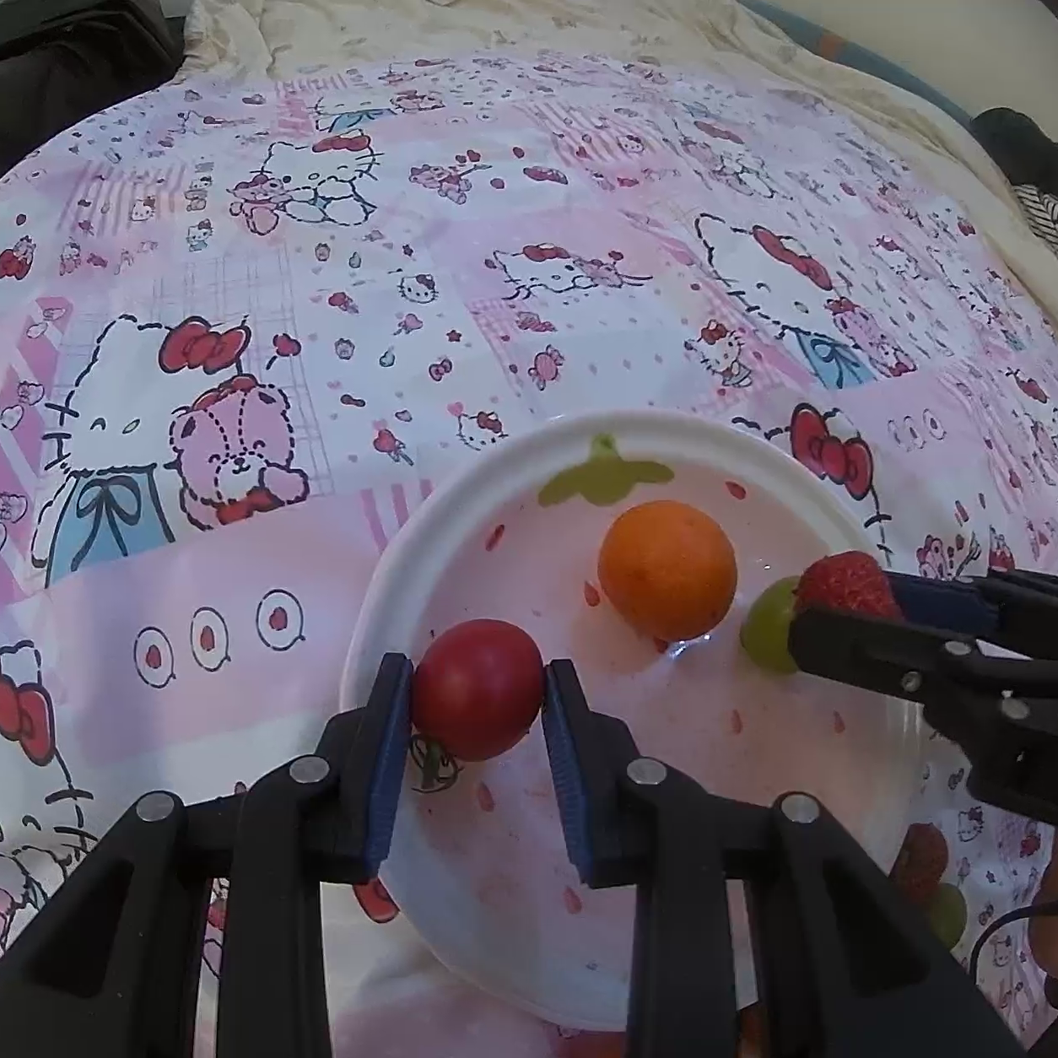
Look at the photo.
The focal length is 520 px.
[request] Pushing the small red tomato at pixel <475, 688> over toward the green grape at pixel <765, 623>: left or right, camera view?
[reply] right
[request] If the box drawn around the small red tomato at pixel <475, 688> is expanded until it covers the green grape at pixel <765, 623> too, which vertical edge of the box stays where it was, the left or right one?
[reply] left
